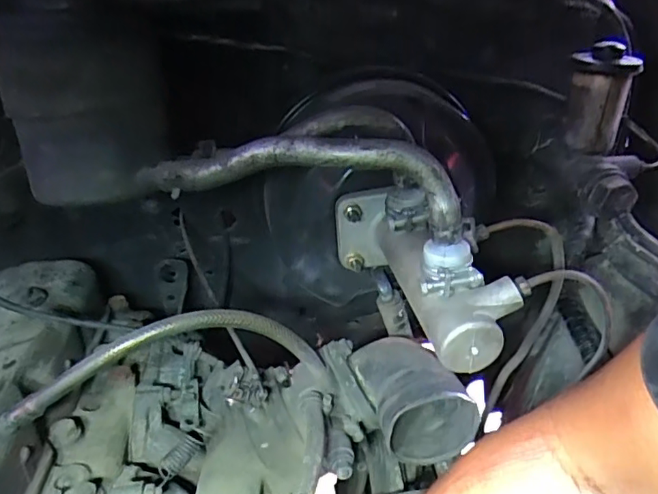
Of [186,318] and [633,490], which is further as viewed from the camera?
[186,318]

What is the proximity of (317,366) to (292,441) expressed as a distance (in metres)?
0.064

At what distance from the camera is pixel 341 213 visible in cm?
41.2

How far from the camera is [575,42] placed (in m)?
0.500

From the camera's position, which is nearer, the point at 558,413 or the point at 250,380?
the point at 558,413

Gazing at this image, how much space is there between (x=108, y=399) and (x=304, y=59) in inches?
13.02

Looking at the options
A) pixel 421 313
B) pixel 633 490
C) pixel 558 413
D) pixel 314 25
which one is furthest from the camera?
pixel 314 25

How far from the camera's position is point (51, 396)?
335mm

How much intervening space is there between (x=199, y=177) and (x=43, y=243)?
38.6 centimetres

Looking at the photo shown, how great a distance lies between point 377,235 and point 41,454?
0.940 ft

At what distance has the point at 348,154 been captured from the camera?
290 millimetres

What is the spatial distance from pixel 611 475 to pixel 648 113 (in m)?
0.469

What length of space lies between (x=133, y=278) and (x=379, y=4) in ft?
1.380

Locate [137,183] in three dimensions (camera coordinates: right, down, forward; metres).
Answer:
(-0.116, -0.038, 0.329)

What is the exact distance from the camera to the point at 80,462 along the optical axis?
0.396 metres

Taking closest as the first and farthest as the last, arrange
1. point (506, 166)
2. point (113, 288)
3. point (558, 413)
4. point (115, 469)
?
point (558, 413) < point (115, 469) < point (506, 166) < point (113, 288)

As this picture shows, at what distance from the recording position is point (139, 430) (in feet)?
1.463

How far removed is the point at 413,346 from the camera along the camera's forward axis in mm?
414

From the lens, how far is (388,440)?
0.365 metres

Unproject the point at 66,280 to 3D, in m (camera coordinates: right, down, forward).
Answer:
(-0.248, 0.032, 0.512)

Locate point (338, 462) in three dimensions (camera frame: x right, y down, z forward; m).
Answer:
(0.006, 0.150, 0.376)

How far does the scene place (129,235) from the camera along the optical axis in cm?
61.4
